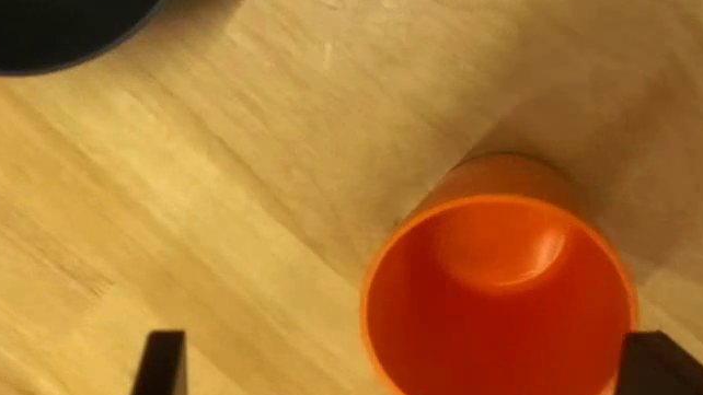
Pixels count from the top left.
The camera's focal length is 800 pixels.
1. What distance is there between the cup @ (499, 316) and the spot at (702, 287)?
Straight line: 2.9 in.
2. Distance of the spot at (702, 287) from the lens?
Approximately 12.4 in.
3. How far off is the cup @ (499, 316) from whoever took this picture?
About 12.3 in.
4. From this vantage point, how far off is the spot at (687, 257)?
Around 12.3 in.
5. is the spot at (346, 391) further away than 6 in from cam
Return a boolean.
True
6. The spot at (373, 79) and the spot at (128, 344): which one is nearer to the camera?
Pretty sure it's the spot at (373, 79).
